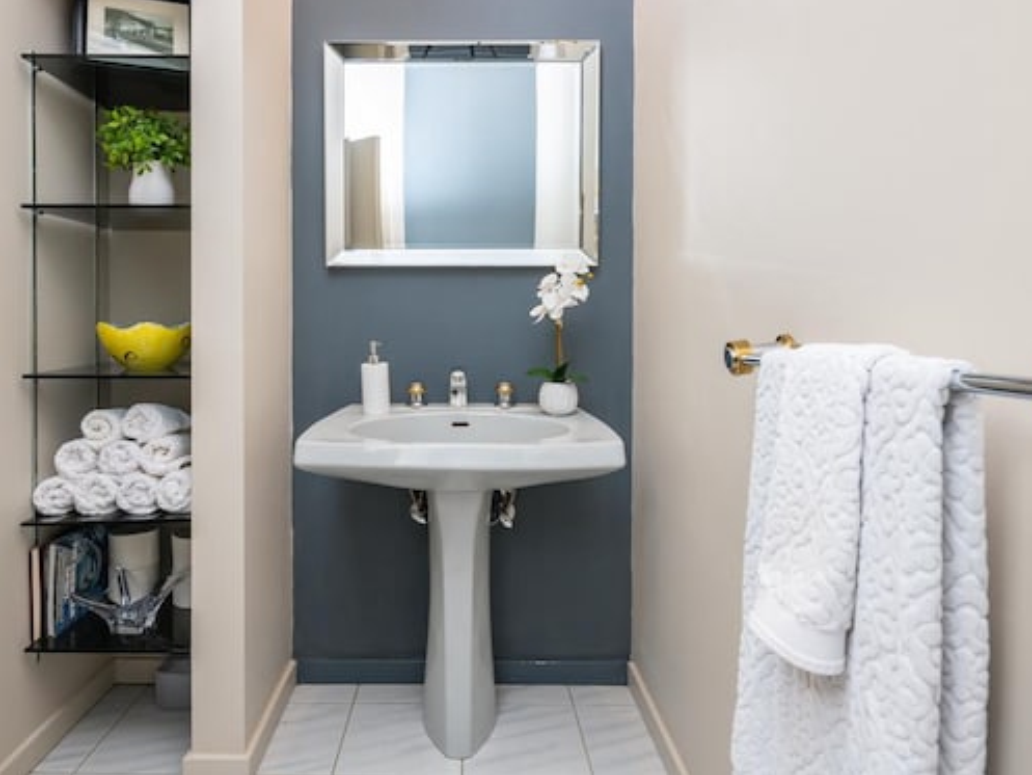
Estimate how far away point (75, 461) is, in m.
1.665
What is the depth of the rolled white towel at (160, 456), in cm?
165.2
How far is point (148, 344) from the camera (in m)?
1.686
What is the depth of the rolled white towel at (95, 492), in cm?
163.5
